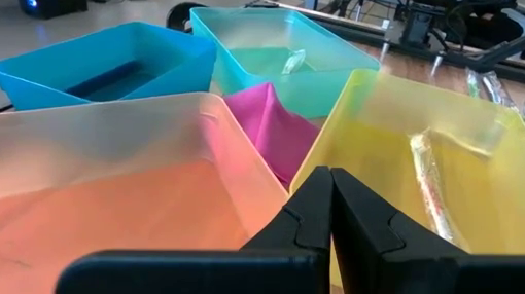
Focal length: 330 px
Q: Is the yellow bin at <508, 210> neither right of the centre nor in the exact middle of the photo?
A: no
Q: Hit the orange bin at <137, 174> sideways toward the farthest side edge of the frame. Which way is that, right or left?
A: right
